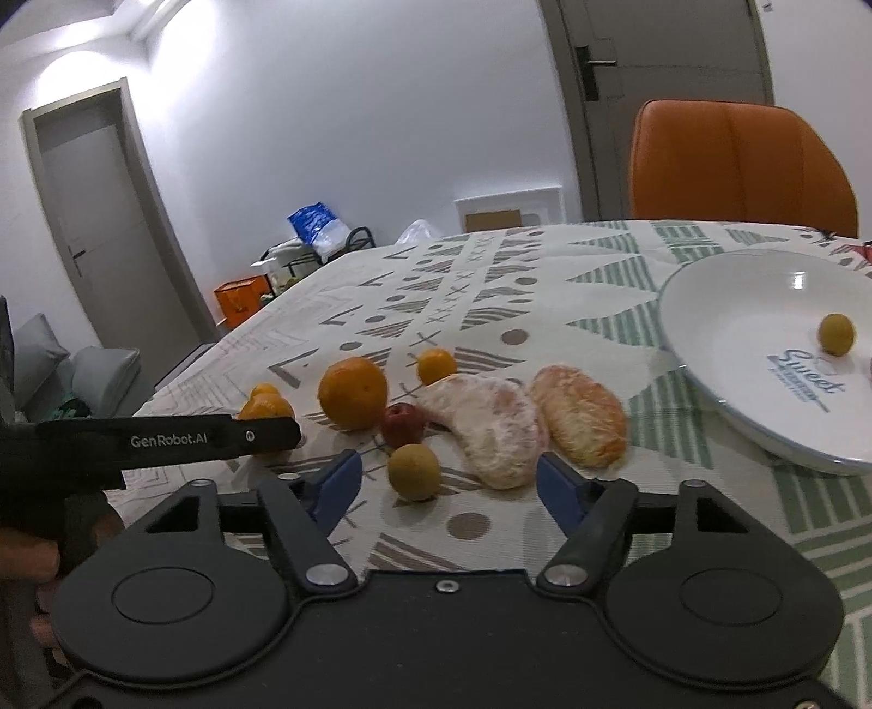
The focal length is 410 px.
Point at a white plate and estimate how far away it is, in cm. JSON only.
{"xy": [740, 316], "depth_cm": 21.6}
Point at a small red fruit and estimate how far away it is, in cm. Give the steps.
Position in the image: (404, 424)
Edge pixels: (381, 429), (425, 418)
Size in pixels = sqrt((425 - 381)^2 + (429 - 418)^2) = 45 px
Physical size: about 2.4 cm
Distance = focal length * physical size / size in pixels = 410 * 2.4 / 45 = 21.9 cm
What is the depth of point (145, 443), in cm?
11.5
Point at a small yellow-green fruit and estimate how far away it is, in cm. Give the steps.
Position in the image: (413, 466)
Edge pixels: (414, 444), (414, 501)
Size in pixels = 501 - 444 = 57 px
Physical size: about 2.7 cm
Distance = focal length * physical size / size in pixels = 410 * 2.7 / 57 = 19.4 cm
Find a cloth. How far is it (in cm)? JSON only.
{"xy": [516, 301], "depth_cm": 31.3}
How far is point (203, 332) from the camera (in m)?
2.47
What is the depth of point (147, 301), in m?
2.08
